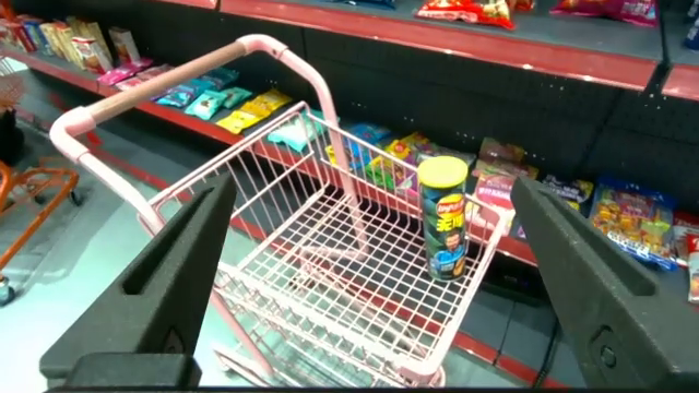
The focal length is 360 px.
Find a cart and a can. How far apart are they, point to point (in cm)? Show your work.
Cart: pixel (25, 183), depth ≈ 173.7 cm
Can: pixel (442, 170), depth ≈ 49.3 cm
Offset across the image ≈ 171.5 cm
Depth offset = 173.7 − 49.3 = 124.4 cm
Straight-line distance = √(offset across the image² + depth offset²) = √(171.5² + 124.4²) = 211.9 cm
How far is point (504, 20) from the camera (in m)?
0.575
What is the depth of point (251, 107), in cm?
117.6
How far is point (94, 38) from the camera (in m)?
1.469
